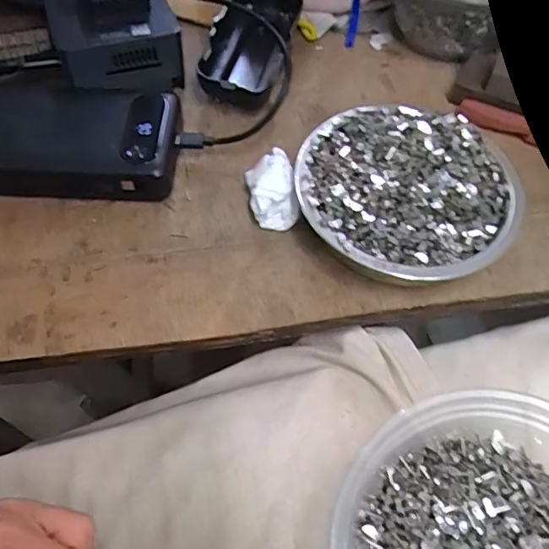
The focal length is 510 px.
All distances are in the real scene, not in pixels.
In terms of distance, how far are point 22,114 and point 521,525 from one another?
331mm

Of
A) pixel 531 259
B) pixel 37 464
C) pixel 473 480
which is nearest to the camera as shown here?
pixel 473 480

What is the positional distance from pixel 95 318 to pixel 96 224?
59 mm

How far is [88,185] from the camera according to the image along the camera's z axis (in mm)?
290

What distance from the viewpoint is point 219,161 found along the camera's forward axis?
12.40 inches

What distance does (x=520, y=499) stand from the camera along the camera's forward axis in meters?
0.222

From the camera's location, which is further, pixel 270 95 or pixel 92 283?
pixel 270 95

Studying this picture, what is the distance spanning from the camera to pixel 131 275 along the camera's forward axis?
27.3 centimetres

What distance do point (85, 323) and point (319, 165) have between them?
0.150 meters

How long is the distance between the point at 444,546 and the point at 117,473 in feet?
0.498

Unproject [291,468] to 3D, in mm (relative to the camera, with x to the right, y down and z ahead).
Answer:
(8, 95, 250)

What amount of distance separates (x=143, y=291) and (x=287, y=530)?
136 millimetres

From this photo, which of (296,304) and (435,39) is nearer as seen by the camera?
(296,304)

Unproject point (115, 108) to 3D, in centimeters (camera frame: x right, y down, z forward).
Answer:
(-9.2, -9.6, 29.7)

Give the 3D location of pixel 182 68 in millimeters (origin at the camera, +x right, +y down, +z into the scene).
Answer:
(-59, -133, 330)

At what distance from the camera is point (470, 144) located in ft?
0.967

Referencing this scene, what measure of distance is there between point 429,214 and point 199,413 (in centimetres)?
16.2

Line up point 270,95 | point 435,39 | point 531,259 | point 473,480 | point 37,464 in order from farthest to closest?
1. point 435,39
2. point 270,95
3. point 531,259
4. point 37,464
5. point 473,480

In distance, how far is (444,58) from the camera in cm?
37.1

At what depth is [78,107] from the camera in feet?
0.976

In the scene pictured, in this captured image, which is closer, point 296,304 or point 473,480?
point 473,480

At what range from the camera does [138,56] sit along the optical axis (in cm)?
30.6

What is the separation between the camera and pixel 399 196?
0.892 feet
